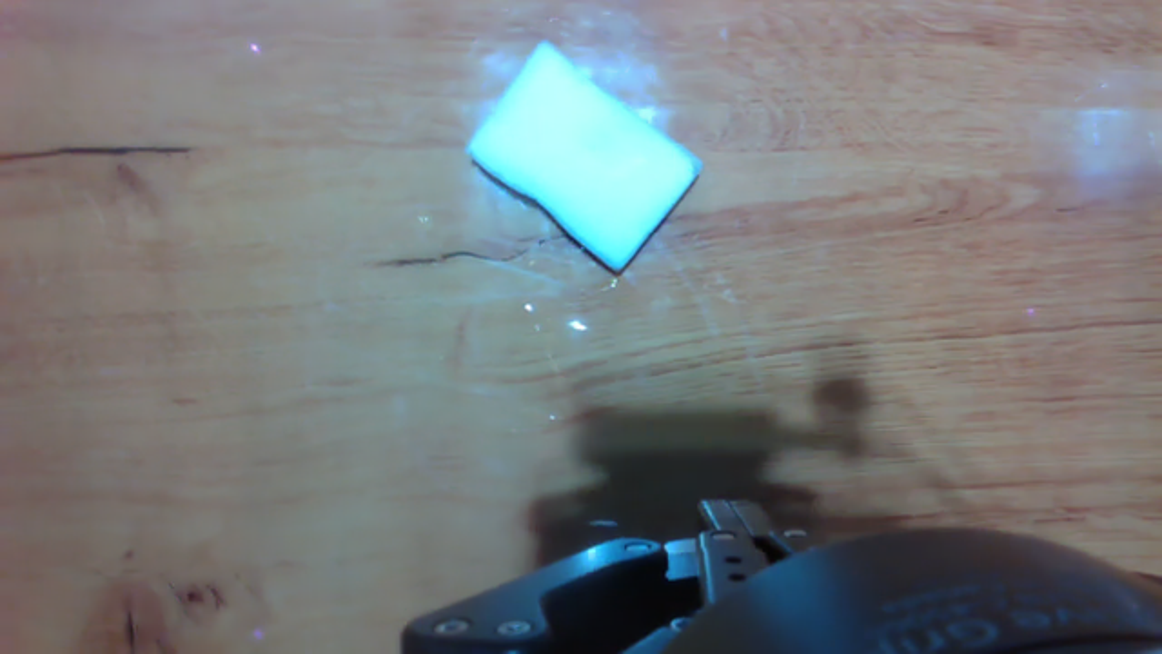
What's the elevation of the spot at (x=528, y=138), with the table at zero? It's 27 millimeters up.
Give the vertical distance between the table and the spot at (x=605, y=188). Its height is 28 millimeters.
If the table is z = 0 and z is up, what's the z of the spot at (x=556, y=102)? Its height is 27 millimeters.
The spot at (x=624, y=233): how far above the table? Its height is 29 millimeters.
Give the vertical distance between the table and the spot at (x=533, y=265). It's 0 millimeters up.
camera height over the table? The camera is at 423 millimeters.
